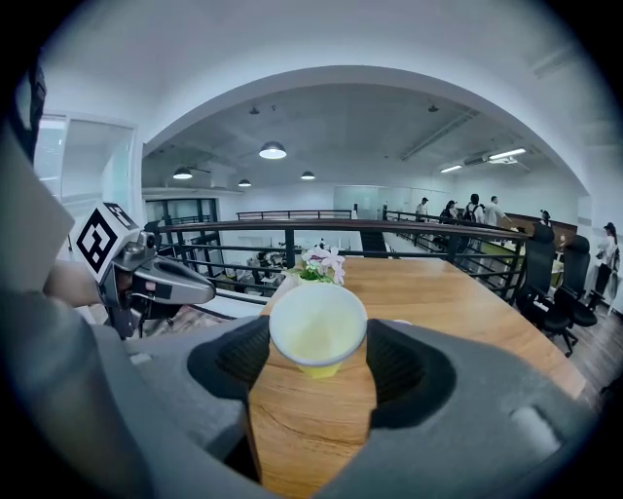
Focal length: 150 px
foreground pick, the point at (x=183, y=183) vs the yellow cup at pixel (x=318, y=326): yellow cup at pixel (x=318, y=326)
the point at (x=339, y=208) to the yellow cup at pixel (x=318, y=326) straight line (metres): 6.31
which farther the point at (x=341, y=167) vs the point at (x=240, y=304): point at (x=341, y=167)
estimated depth of the point at (x=303, y=130) (metres): 3.49
camera depth of the point at (x=219, y=227) (metres): 1.16
range to the point at (x=290, y=203) (metres): 6.09
the point at (x=339, y=208) range from camera (metres): 6.10
dist the point at (x=183, y=183) to the point at (x=341, y=167) (metres): 5.66
